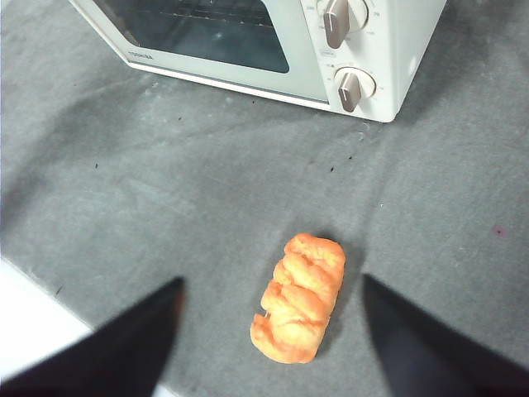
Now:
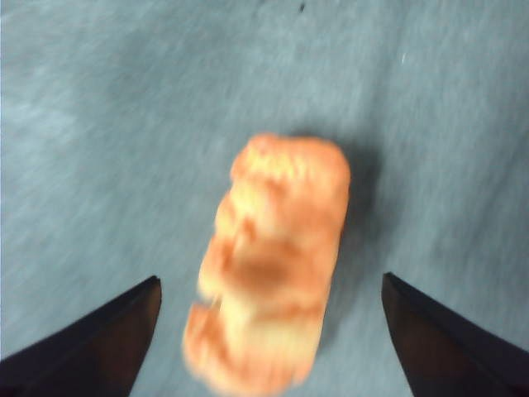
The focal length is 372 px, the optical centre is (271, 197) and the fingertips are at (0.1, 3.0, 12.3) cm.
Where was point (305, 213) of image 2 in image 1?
[320, 275]
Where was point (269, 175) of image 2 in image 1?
[304, 253]
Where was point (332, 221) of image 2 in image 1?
[334, 281]
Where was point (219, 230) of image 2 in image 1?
[275, 277]
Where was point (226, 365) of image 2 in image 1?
[270, 343]
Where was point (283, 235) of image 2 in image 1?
[308, 283]
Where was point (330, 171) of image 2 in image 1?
[334, 257]
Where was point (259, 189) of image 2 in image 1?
[298, 260]
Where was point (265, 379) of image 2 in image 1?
[290, 353]
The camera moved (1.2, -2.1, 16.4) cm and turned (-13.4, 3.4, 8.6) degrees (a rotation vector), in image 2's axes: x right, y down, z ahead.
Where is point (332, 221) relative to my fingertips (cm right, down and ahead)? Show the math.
In image 1: (334, 281)
Lens distortion: small
Without the rotation = (334, 281) rotated by (13.4, -3.4, -8.6) degrees = (315, 184)
Shift in y = 184 - 221 = -37 px
Pixels from centre = 184 - 197 = -13 px
Depth = (focal length × move down - pixels from centre × move ahead) / shift = (372 × (-2.1) - (-13) × 16.4) / (-37) = (-781.2 - (-213.2)) / (-37) = -568 / (-37) = 15.4 cm
Right of the camera = (x - centre x) × depth / focal length = (332 - 271) × 15.4 / 372 = 2.5 cm
Down from the camera = (y - centre y) × depth / focal length = (221 - 197) × 15.4 / 372 = 1.0 cm
Offset = (right, down, depth) - fingertips = (2.5, 1.0, 15.4) - (0.1, 3.0, 12.3) = (2.4, -2.0, 3.1) cm
Would closing now pinch that exact spot? no
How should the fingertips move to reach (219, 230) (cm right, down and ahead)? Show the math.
In image 1: (275, 277)
Lens distortion: small
Without the rotation = (275, 277) rotated by (13.4, -3.4, -8.6) degrees = (258, 189)
Shift in y = 189 - 230 = -41 px
Pixels from centre = 189 - 197 = -8 px
Depth = (focal length × move down - pixels from centre × move ahead) / shift = (372 × (-2.1) - (-8) × 16.4) / (-41) = (-781.2 - (-131.2)) / (-41) = -650 / (-41) = 15.9 cm
Right of the camera = (x - centre x) × depth / focal length = (219 - 271) × 15.9 / 372 = -2.2 cm
Down from the camera = (y - centre y) × depth / focal length = (230 - 197) × 15.9 / 372 = 1.4 cm
Offset = (right, down, depth) - fingertips = (-2.2, 1.4, 15.9) - (0.1, 3.0, 12.3) = (-2.3, -1.6, 3.6) cm
Would closing now pinch that exact spot? no
